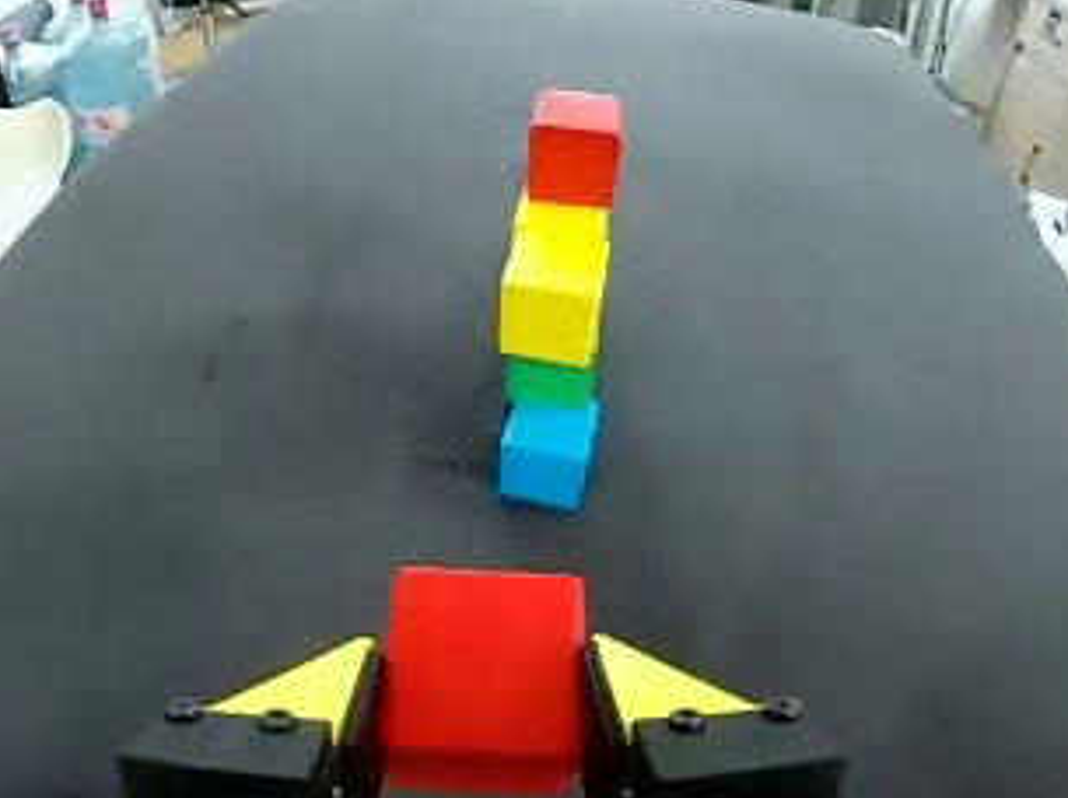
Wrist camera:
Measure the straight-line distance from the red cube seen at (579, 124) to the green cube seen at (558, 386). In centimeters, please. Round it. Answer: Approx. 9 cm.
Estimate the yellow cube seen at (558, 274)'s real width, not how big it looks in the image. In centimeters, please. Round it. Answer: Approx. 3 cm.
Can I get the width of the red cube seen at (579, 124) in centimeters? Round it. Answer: Approx. 3 cm.
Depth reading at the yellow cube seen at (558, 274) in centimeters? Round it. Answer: Approx. 23 cm.
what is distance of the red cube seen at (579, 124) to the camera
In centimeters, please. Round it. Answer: Approx. 23 cm.
